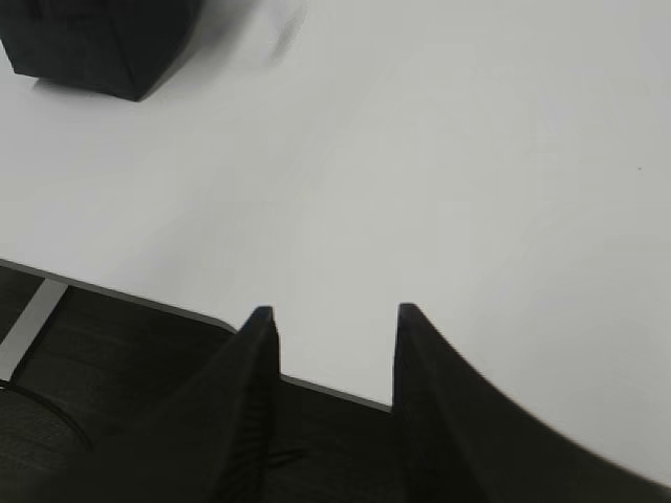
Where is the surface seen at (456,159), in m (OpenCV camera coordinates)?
(0.102, -0.064, 0.444)

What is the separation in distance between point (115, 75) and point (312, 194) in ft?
0.69

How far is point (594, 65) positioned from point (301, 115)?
0.29 metres

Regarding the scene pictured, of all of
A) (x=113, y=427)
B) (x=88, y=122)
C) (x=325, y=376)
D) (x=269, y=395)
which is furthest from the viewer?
(x=113, y=427)

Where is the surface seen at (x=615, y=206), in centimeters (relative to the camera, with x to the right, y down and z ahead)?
(22.1, -2.1, 41.3)

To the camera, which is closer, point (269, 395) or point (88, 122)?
point (269, 395)

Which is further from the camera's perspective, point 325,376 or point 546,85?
point 546,85

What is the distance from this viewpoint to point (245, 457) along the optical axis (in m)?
0.08

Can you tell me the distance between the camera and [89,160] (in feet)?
1.50

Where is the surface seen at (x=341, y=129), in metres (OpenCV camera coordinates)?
(0.003, -0.095, 0.468)

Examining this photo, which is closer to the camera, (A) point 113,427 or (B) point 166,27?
(B) point 166,27

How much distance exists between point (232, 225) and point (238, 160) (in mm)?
67

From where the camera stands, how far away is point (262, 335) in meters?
0.10

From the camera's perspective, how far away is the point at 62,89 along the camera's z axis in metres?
0.50

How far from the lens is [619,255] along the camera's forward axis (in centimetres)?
39.0

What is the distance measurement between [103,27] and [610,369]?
1.491 feet

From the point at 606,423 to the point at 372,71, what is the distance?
14.09 inches

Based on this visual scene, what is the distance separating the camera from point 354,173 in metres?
0.44

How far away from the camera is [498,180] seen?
431 mm

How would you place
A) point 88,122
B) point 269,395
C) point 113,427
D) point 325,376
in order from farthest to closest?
1. point 113,427
2. point 88,122
3. point 325,376
4. point 269,395

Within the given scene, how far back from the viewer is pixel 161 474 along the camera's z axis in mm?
61

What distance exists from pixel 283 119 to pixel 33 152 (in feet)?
0.73

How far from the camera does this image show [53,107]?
0.49 metres
